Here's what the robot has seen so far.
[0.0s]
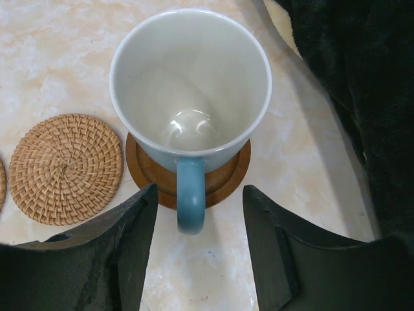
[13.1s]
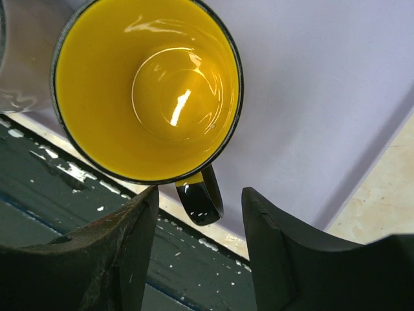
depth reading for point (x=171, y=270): 22.5 cm
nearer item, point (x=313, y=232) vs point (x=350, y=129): point (x=313, y=232)
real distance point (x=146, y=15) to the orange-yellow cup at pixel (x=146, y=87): 6.6 cm
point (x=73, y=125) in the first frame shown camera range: 22.8 cm
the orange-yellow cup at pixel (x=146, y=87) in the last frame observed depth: 18.4 cm
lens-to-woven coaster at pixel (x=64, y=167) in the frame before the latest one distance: 21.8 cm
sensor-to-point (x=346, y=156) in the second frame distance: 19.6 cm
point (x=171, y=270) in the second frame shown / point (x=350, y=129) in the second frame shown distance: 19.0 cm
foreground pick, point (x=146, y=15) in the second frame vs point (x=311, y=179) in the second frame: point (x=146, y=15) in the second frame
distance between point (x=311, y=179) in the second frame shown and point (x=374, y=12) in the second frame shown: 12.6 cm
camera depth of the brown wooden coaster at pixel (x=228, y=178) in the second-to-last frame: 21.8 cm
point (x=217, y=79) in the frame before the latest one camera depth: 17.9 cm
